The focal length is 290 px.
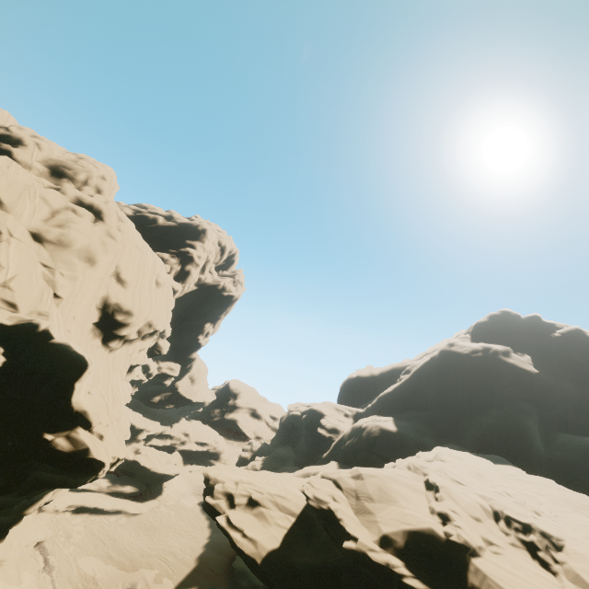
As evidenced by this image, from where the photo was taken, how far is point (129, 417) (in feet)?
131

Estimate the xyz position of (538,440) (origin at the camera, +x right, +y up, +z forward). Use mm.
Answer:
(30984, -18497, 37344)

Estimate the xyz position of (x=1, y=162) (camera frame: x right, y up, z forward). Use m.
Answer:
(-25.40, 11.44, 25.52)

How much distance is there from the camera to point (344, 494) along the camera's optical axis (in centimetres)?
1816

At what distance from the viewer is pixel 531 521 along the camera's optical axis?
54.6 feet

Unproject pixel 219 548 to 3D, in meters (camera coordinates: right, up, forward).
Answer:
(-9.30, -31.57, 36.53)

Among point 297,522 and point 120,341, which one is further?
point 120,341

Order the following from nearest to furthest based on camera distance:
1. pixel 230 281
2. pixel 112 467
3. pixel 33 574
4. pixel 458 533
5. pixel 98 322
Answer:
pixel 458 533, pixel 112 467, pixel 98 322, pixel 33 574, pixel 230 281

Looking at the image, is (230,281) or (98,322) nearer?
(98,322)

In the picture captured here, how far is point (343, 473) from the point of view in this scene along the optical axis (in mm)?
20016

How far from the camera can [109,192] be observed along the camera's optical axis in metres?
34.1

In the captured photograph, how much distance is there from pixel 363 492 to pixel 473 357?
128ft

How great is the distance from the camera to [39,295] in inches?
678

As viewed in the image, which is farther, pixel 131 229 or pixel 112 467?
pixel 131 229

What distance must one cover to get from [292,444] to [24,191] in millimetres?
55238

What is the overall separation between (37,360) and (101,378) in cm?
891

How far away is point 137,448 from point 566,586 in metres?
52.0

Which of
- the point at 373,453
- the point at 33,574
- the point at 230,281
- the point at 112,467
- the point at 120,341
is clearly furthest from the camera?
the point at 230,281

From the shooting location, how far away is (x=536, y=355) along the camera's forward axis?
50.4 m

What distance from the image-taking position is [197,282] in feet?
179

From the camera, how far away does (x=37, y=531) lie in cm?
3094

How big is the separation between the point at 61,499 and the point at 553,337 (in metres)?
79.9

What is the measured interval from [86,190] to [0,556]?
3544 cm
